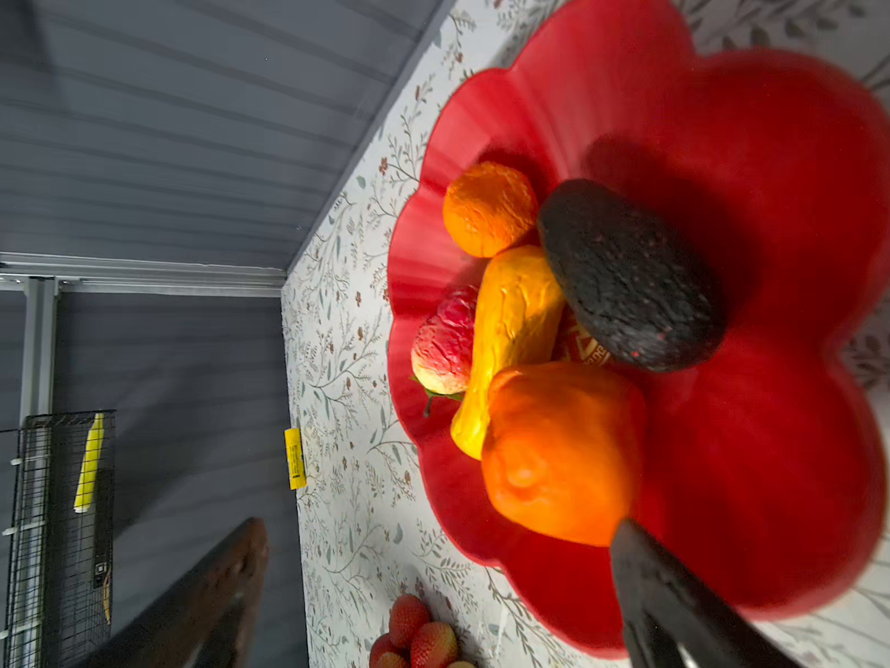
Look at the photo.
Going straight to the strawberry at (445, 340) from the dark avocado at (631, 277), does the wrist move toward the image's right or left side? -> Left
If the robot shifts sideways to the camera's left, does it go away from or toward the fruit bowl at (765, 230)? -> Away from
If the camera were pointing due north, would the dark avocado at (631, 277) be west or east of the strawberry at (445, 340)? -> East
If a level laser beam moves downward across the image from its top, which of the ridged orange fruit at (562, 457) or the elongated yellow fruit at (509, 323) does it cross first? -> The elongated yellow fruit
